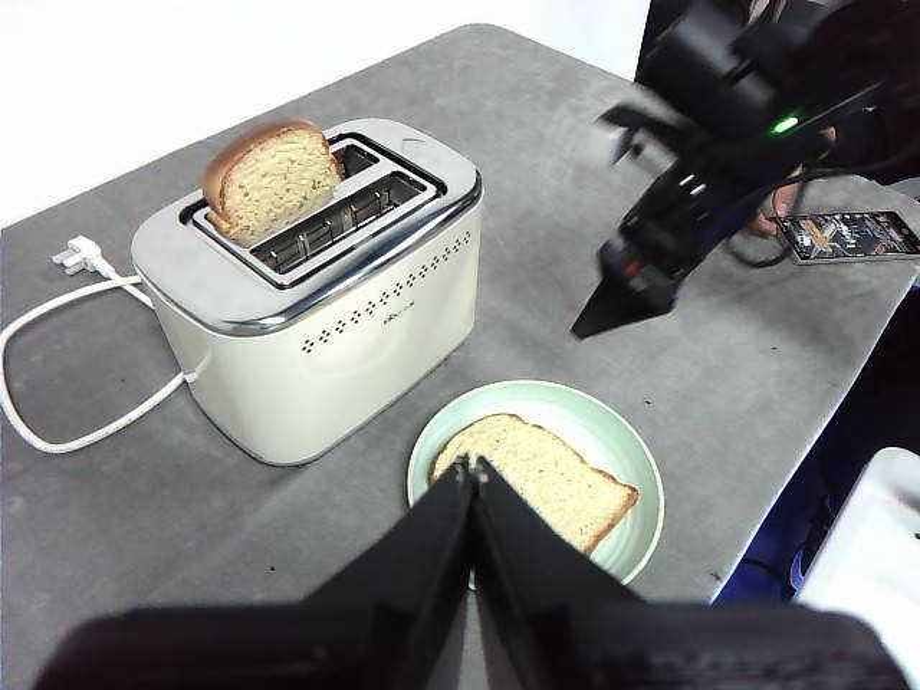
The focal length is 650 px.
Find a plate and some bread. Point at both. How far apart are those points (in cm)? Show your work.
Plate: pixel (605, 439), depth: about 55.5 cm
Bread: pixel (577, 496), depth: about 51.9 cm
Difference across the image: about 5.1 cm
Depth difference = 55.5 - 51.9 = 3.6 cm
Total distance = sqrt(difference across the image^2 + depth difference^2) = sqrt(5.1^2 + 3.6^2) = 6.2 cm
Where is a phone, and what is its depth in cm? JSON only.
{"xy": [860, 236], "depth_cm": 77.2}
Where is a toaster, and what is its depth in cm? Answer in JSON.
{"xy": [298, 331], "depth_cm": 41.9}
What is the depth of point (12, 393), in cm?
57.8
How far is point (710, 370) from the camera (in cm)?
62.9
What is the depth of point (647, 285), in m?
0.441
